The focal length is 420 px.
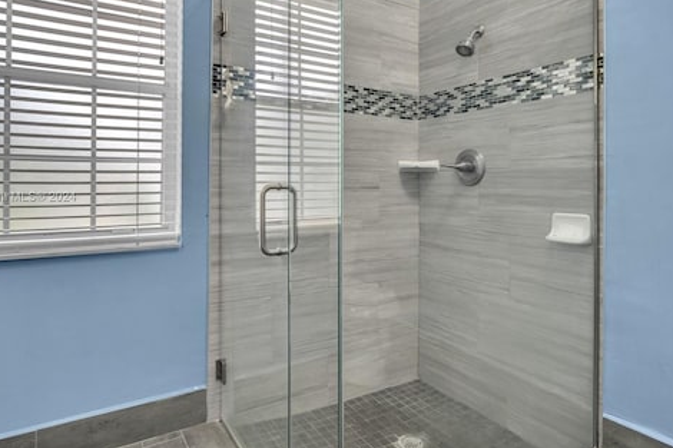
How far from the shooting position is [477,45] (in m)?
1.75

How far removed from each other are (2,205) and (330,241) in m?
1.20

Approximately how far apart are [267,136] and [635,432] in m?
1.65

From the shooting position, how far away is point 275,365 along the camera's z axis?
53.8 inches

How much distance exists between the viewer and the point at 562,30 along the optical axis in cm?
151

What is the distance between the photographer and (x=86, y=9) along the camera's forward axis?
1566 millimetres

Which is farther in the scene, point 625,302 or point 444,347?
point 444,347

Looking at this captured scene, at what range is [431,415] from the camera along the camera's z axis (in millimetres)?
1736

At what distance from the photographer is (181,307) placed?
182 centimetres

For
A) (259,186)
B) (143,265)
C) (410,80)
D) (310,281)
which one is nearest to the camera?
(310,281)

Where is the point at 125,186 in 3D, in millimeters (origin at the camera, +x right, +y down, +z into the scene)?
(-827, -150, 1682)

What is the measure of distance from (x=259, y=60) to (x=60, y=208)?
91cm

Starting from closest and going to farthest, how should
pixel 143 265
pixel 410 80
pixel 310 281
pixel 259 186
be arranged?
pixel 310 281, pixel 259 186, pixel 143 265, pixel 410 80

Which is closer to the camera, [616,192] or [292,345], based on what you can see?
[292,345]

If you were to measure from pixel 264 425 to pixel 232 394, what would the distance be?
1.15 ft

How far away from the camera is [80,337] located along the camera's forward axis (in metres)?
1.65

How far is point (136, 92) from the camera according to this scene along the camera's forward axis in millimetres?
1673

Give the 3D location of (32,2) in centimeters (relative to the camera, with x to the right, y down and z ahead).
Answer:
(-107, -79, 148)

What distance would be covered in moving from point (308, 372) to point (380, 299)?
2.88 ft

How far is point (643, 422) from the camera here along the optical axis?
4.88 feet

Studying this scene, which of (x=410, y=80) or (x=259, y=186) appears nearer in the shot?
(x=259, y=186)

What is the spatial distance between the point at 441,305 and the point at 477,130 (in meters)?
0.81

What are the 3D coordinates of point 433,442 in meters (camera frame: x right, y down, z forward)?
(0.36, 0.80, 1.59)
